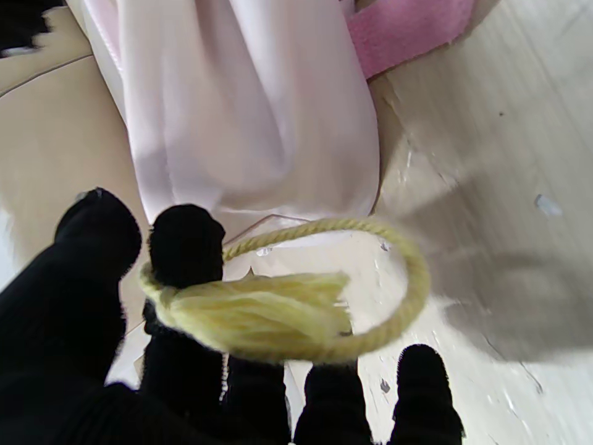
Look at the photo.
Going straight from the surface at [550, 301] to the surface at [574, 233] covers 0.026 meters.
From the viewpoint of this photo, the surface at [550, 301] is 0.118 meters away.
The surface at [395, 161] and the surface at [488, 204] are 0.047 meters apart.
